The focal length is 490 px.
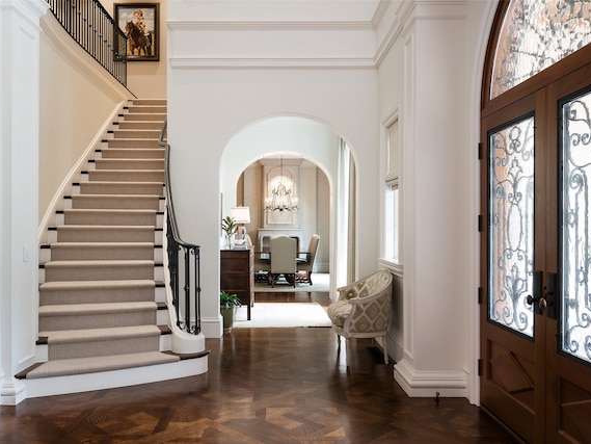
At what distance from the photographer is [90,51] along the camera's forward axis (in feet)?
25.9

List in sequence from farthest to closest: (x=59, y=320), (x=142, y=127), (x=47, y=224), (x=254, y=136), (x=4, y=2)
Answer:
(x=254, y=136) → (x=142, y=127) → (x=47, y=224) → (x=59, y=320) → (x=4, y=2)

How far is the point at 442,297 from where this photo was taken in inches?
155

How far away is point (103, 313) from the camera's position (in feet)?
14.7

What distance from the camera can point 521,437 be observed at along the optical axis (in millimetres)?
3069

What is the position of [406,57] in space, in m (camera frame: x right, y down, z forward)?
(0.95, -1.41, 4.21)

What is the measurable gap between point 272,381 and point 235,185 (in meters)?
5.95

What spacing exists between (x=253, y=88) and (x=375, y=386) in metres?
3.63

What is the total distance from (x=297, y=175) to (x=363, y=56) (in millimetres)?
8657

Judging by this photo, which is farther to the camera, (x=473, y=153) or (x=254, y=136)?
(x=254, y=136)

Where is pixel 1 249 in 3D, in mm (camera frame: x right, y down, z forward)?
(-2199, 202, 3582)

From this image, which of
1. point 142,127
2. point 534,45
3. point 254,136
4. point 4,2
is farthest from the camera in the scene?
point 254,136

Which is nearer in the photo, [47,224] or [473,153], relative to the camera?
[473,153]

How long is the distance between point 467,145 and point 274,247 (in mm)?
6886

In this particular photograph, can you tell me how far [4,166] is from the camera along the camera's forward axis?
358 centimetres

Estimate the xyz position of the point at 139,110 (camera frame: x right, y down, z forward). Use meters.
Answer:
(-2.69, -1.92, 8.33)

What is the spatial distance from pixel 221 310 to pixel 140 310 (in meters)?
1.60

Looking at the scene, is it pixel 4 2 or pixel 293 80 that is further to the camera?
pixel 293 80

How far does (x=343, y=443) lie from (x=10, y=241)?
9.14 ft

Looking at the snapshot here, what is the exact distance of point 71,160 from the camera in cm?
624

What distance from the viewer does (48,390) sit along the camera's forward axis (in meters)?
3.81

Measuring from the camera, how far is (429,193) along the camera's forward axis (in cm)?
396

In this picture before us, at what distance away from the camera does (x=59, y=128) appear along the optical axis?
5805 millimetres
